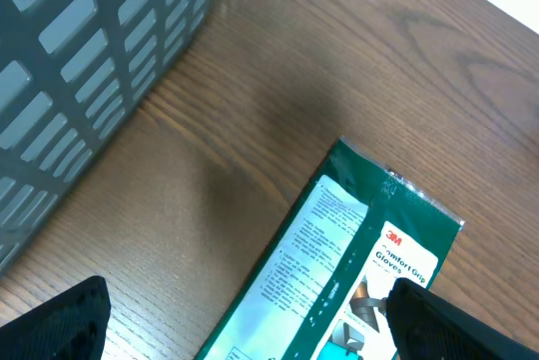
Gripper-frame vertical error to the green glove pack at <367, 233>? Down: 92 mm
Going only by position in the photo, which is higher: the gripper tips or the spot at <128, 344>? The gripper tips
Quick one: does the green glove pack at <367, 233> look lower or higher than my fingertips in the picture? Higher
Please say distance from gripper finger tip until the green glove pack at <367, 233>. Around 213 mm
